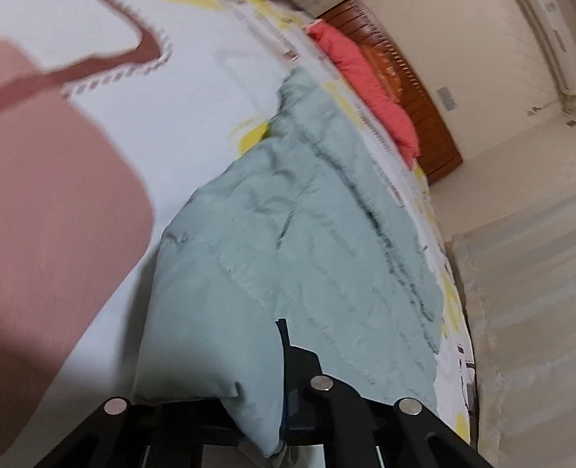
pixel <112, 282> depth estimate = 104 millimetres
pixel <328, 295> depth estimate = 216 millimetres
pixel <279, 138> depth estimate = 245 millimetres
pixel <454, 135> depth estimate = 1731 millimetres
